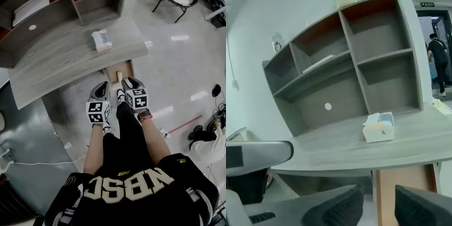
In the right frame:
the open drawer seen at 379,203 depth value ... 22 cm
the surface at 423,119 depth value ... 30 cm
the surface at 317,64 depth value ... 54 cm
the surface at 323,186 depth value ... 75 cm
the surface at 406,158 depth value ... 18 cm
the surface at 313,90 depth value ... 75 cm
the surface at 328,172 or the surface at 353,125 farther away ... the surface at 353,125
